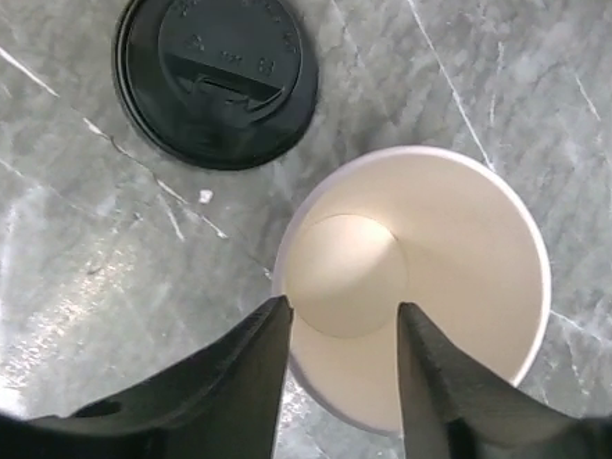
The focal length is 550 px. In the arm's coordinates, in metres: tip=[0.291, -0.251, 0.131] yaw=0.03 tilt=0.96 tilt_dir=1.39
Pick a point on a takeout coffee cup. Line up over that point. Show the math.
Takeout coffee cup: pixel (462, 258)
Where the gripper would land: (283, 294)
Gap right in the image ≈ 0.065 m
Gap up in the image ≈ 0.017 m
Image right, in the arm's axes = (cos(yaw), sin(yaw)) = (cos(0.03), sin(0.03)) = (1.000, 0.030)
Image up, in the arm's axes = (-sin(yaw), cos(yaw)) = (-0.030, 1.000)
Move = gap right * image right + gap up * image up = 0.065 * (1.000, 0.030) + 0.017 * (-0.030, 1.000) = (0.064, 0.019) m
Goal = tip + move = (0.291, -0.251) + (0.064, 0.019) = (0.355, -0.232) m
Distance to move = sqrt(0.064^2 + 0.019^2) = 0.067 m
Already lined up (within 0.02 m)? 0.067 >= 0.02, so no
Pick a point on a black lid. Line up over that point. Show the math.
Black lid: pixel (217, 64)
Where the gripper would land: (283, 294)
Gap right in the image ≈ -0.034 m
Gap up in the image ≈ 0.101 m
Image right, in the arm's axes = (cos(yaw), sin(yaw)) = (cos(0.03), sin(0.03)) = (1.000, 0.030)
Image up, in the arm's axes = (-sin(yaw), cos(yaw)) = (-0.030, 1.000)
Move = gap right * image right + gap up * image up = -0.034 * (1.000, 0.030) + 0.101 * (-0.030, 1.000) = (-0.037, 0.100) m
Goal = tip + move = (0.291, -0.251) + (-0.037, 0.100) = (0.254, -0.151) m
Distance to move = sqrt((-0.037)^2 + 0.100^2) = 0.107 m
Already lined up (within 0.02 m)? 0.107 >= 0.02, so no
